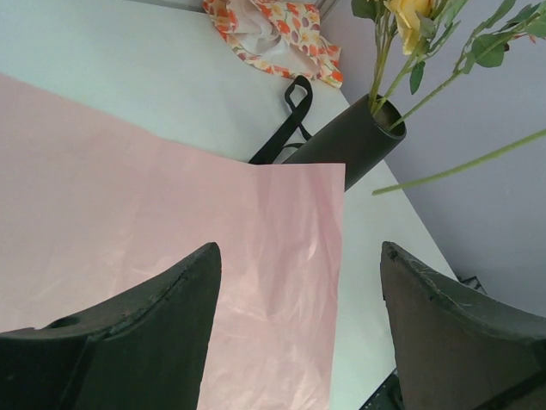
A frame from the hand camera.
Point (71, 77) vs point (484, 221): is the first one nearer the camera? Answer yes or no.
=> Yes
point (206, 214) further than 0.3 m from cam
Answer yes or no.
=> Yes
Does the camera see point (346, 27) from a shorter distance than point (36, 375)? Answer yes or no.
=> No
Which lies at a shorter distance from the camera: point (298, 278) or point (279, 115)? Tell me briefly.
=> Point (298, 278) sits closer.
Between point (71, 77) and point (298, 278), what's the distance? Tell me briefly.
=> About 0.382 m apart.
